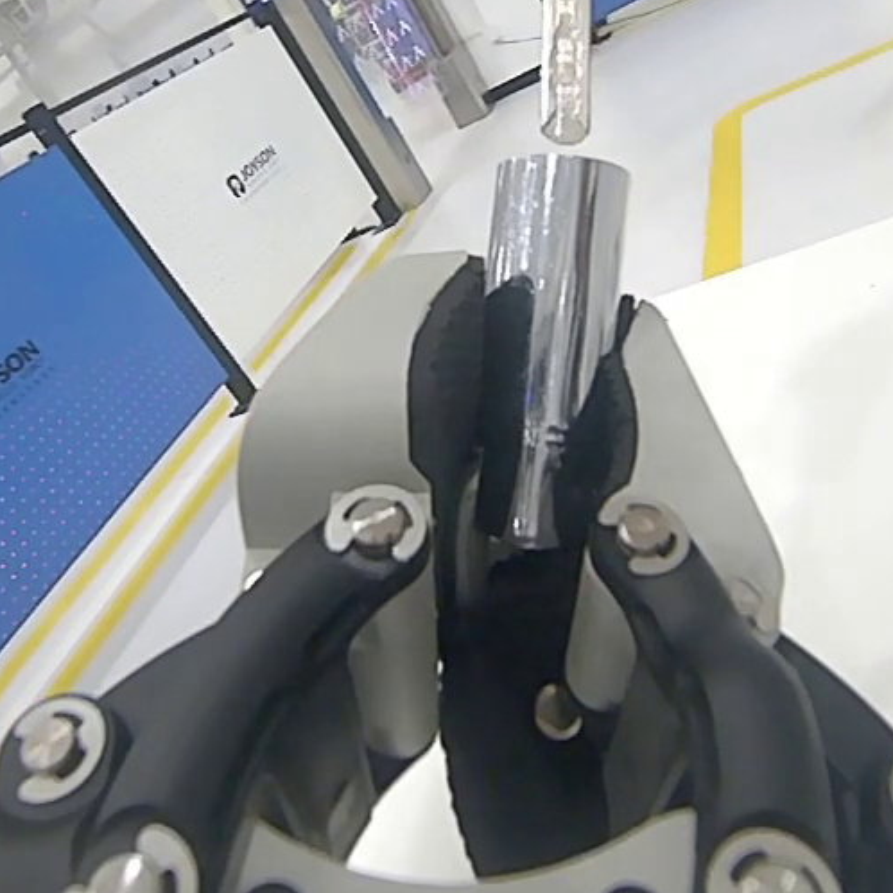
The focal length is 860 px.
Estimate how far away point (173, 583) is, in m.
2.206
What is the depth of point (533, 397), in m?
0.106
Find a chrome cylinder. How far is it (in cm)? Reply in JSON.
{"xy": [556, 221], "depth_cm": 11.6}
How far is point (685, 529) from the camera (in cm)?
9.2
